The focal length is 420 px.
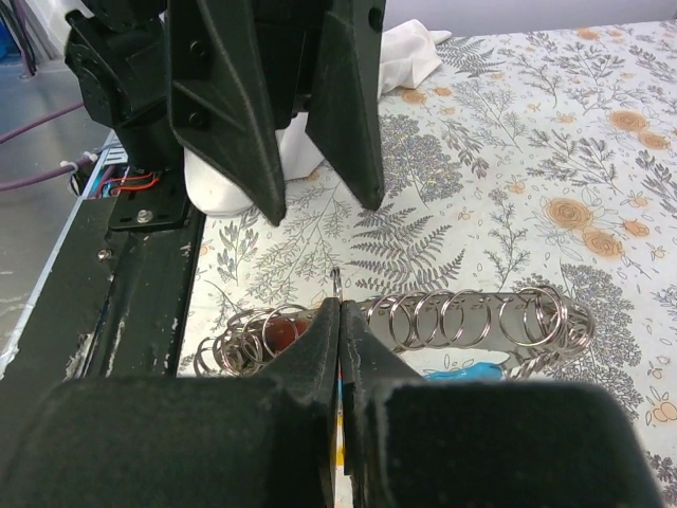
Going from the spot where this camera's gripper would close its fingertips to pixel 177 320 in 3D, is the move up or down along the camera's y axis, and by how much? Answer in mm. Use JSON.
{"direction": "down", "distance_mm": 29}

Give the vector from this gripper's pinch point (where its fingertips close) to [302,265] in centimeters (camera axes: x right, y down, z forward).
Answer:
(-3.3, -1.3, 20.0)

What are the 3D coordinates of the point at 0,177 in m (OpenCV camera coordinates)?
(-0.372, -0.089, 0.445)

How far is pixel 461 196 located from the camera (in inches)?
15.47

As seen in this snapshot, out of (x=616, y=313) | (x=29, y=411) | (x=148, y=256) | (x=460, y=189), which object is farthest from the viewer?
(x=460, y=189)

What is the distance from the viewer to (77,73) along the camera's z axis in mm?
333

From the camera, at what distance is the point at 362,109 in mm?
170

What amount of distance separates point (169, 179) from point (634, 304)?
0.42 meters

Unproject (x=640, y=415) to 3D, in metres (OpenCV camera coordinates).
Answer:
(0.188, 0.099, 0.259)

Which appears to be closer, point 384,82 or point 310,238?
point 310,238

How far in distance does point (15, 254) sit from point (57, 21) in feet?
0.66

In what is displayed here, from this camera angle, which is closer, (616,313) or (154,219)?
(616,313)

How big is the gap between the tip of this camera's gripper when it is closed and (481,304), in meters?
0.07

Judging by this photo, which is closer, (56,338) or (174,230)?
(56,338)

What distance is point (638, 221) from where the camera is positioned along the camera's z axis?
362 mm

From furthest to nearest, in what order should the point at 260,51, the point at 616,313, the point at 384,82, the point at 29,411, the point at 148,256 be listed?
the point at 384,82
the point at 148,256
the point at 616,313
the point at 29,411
the point at 260,51

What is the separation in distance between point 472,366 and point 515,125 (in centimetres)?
30.4

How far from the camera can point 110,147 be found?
473mm

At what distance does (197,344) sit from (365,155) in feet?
0.68

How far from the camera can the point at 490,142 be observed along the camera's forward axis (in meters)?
0.44

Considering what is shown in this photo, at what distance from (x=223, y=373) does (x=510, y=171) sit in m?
0.33

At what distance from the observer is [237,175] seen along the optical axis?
169mm

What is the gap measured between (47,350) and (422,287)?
0.945ft

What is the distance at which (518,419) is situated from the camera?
0.106ft

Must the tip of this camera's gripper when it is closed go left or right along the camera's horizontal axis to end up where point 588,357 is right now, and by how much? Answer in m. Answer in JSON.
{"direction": "right", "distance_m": 0.172}

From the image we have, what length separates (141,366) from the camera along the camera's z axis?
29.7 centimetres

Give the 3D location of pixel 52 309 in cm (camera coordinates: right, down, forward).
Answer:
(-23.2, 4.1, 32.8)
